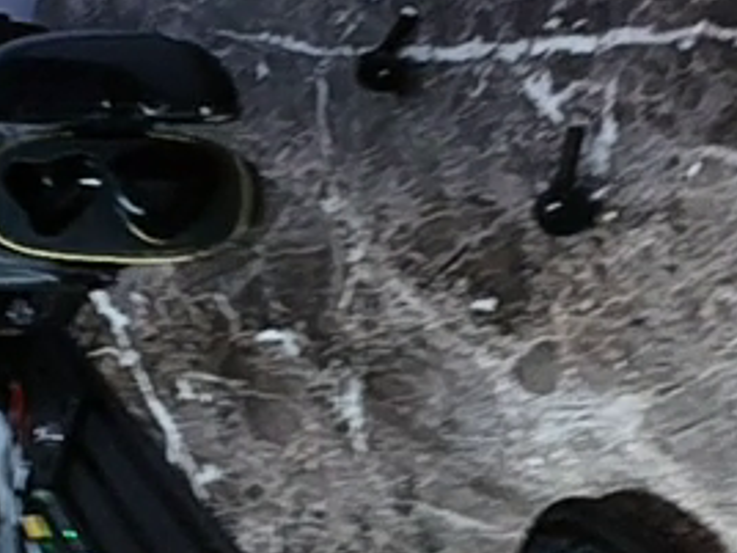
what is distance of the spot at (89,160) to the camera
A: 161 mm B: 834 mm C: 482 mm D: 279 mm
A
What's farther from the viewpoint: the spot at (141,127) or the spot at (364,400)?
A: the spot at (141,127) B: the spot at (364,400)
B
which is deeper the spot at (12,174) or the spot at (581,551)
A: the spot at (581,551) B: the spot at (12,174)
A
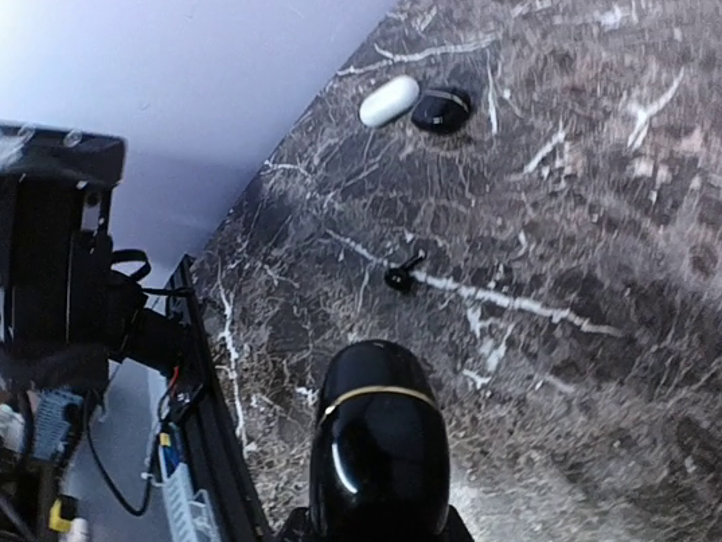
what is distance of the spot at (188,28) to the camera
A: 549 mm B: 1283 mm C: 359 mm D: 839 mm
A
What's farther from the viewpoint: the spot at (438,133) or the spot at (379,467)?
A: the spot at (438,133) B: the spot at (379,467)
A
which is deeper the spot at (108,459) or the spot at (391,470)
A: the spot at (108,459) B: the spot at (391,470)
A
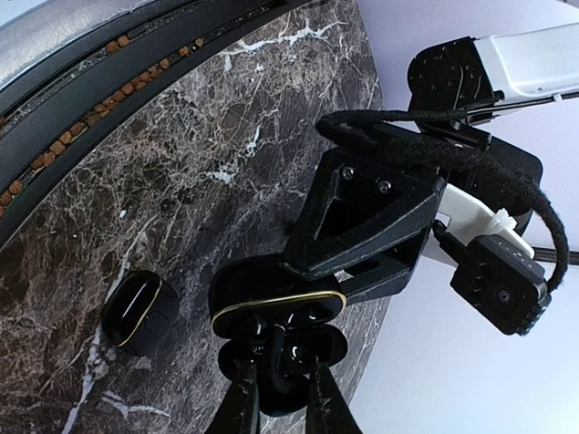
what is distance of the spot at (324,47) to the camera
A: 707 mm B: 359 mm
B
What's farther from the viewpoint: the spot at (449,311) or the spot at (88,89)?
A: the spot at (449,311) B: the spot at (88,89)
A
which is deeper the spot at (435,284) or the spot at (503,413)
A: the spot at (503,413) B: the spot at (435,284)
B
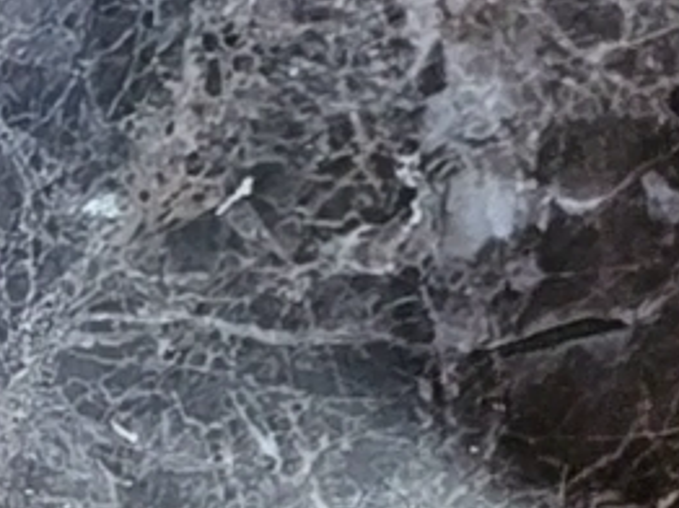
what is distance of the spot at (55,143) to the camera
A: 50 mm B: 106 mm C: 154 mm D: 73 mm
C
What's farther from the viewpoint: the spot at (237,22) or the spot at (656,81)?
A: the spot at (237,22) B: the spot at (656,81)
A
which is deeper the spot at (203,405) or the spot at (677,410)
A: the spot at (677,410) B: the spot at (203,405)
B
